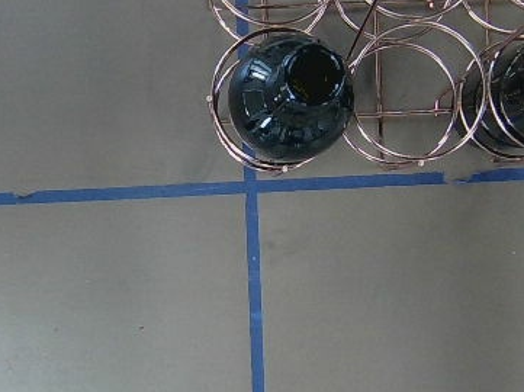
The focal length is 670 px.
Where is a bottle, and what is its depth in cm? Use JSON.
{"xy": [291, 87], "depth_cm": 27.8}
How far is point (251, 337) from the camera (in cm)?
54.1
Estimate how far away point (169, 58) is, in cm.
53.1
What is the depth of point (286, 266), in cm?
53.8
